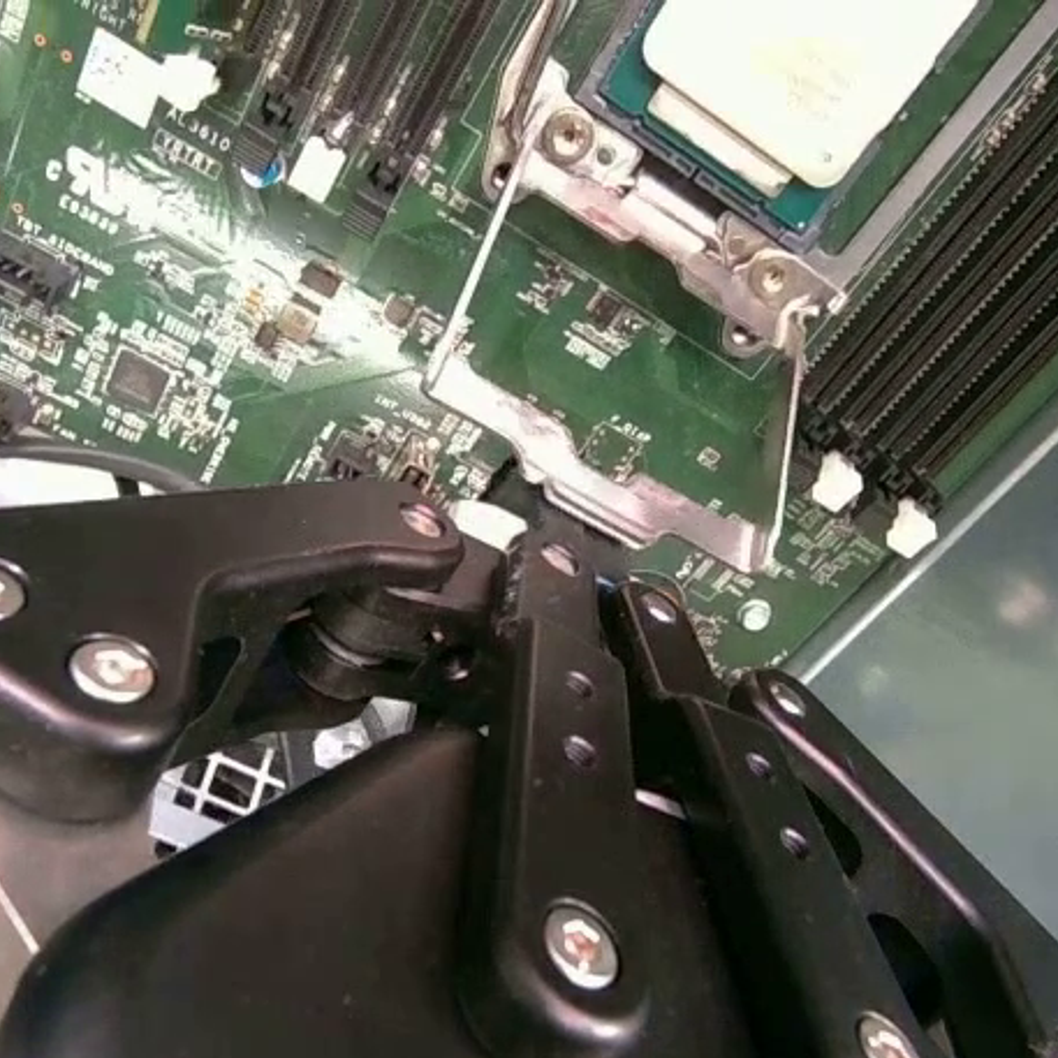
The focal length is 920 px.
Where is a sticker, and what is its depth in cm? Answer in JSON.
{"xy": [116, 79], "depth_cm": 16.0}
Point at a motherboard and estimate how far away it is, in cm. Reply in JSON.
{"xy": [195, 221], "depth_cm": 17.3}
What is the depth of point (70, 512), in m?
0.08
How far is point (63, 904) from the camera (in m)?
0.06
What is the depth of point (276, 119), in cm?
15.0
